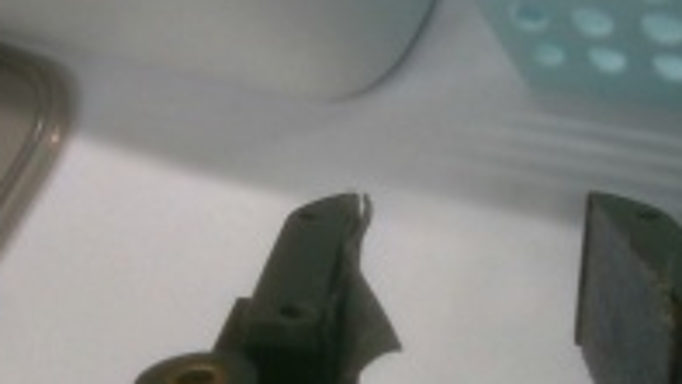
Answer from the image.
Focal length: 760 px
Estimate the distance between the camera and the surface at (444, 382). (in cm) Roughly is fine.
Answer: I'd say 18 cm.
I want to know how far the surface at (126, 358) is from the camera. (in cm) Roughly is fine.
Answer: It's 23 cm away.
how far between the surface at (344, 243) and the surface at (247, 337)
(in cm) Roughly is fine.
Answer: About 2 cm, straight-line.
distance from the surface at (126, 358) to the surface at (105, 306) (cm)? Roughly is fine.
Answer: Somewhere around 2 cm.
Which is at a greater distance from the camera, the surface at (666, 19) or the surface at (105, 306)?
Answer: It's the surface at (105, 306).
